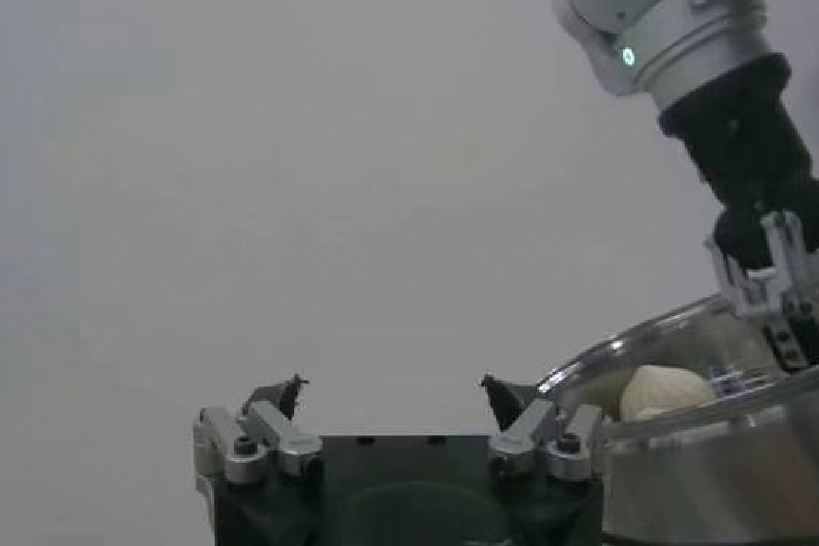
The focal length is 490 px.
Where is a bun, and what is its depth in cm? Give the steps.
Position in the image: (665, 393)
Edges: (621, 399), (702, 376)
Size in pixels = √((702 − 621)² + (399 − 376)²) = 84 px
Real size ≈ 6.9 cm
Distance = focal length × real size ÷ size in pixels = 490 × 6.9 ÷ 84 = 40.2 cm
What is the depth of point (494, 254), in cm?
70.4
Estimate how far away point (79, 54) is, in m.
0.680
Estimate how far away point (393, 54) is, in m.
0.737
